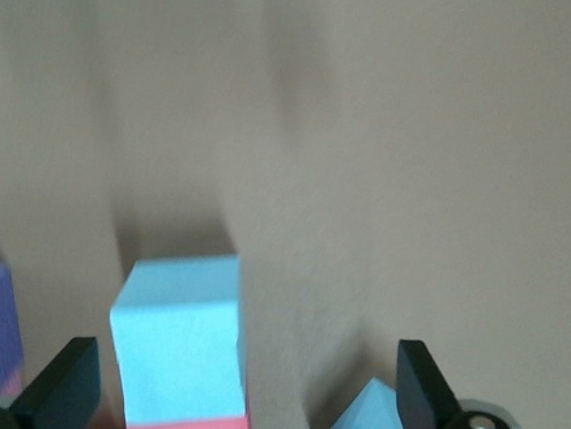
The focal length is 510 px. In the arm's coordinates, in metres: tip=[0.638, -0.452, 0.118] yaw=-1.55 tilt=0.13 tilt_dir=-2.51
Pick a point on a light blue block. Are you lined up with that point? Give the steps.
Light blue block: at (175, 314)
Where the gripper would land: (244, 243)
Gap right in the image ~ -0.030 m
Gap up in the image ~ -0.005 m
Image right, in the arm's axes = (cos(yaw), sin(yaw)) = (cos(-1.55), sin(-1.55)) = (0.021, -1.000)
Image up, in the arm's axes = (-sin(yaw), cos(yaw)) = (1.000, 0.021)
Move = gap right * image right + gap up * image up = -0.030 * (0.021, -1.000) + (-0.005) * (1.000, 0.021) = (-0.006, 0.030) m
Goal = tip + move = (0.638, -0.452) + (-0.006, 0.030) = (0.632, -0.422) m
Distance to move = sqrt((-0.006)**2 + 0.030**2) = 0.031 m
Lined up (within 0.02 m)? 0.031 >= 0.02, so no
